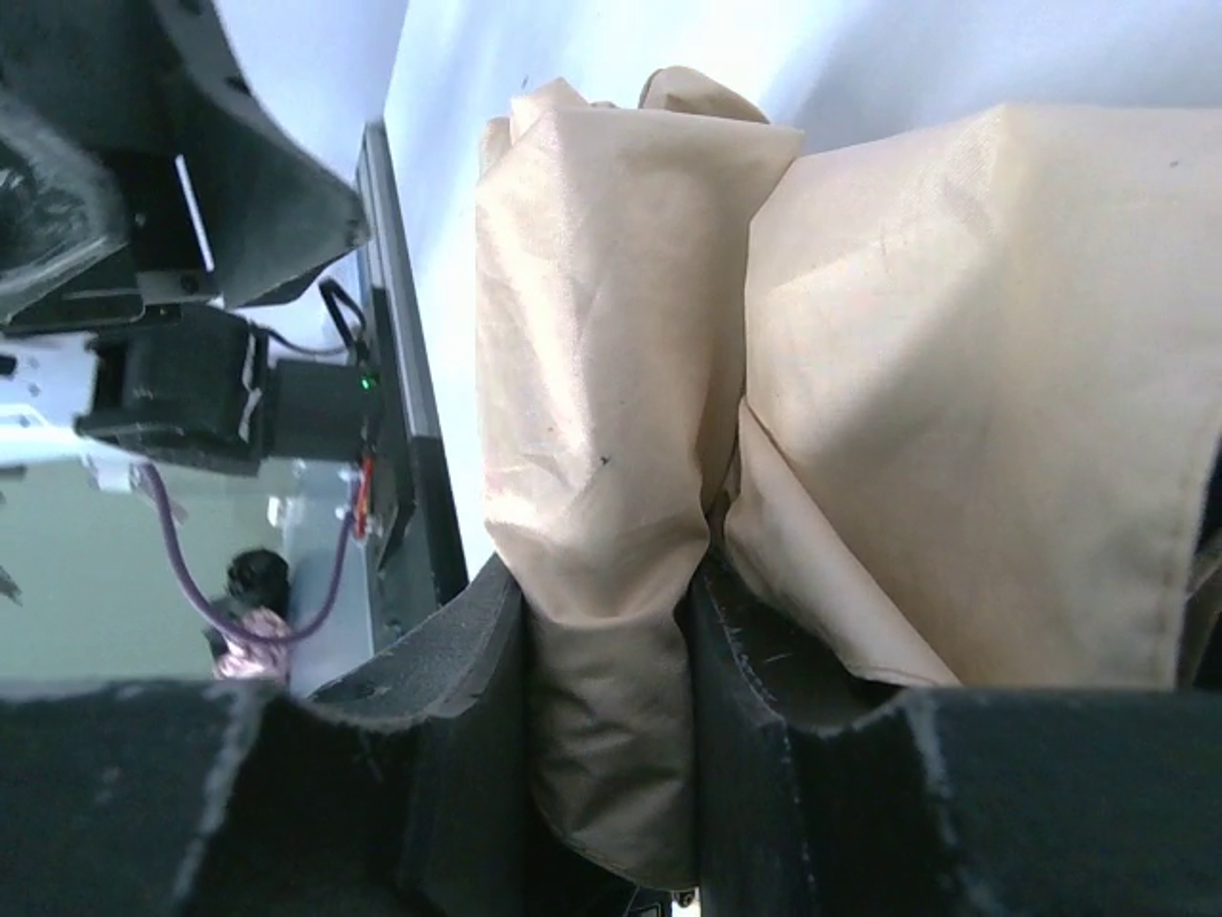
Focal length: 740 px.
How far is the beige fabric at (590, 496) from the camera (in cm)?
10.8
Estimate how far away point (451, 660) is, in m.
0.08
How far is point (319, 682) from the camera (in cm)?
63.5
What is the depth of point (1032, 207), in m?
0.09
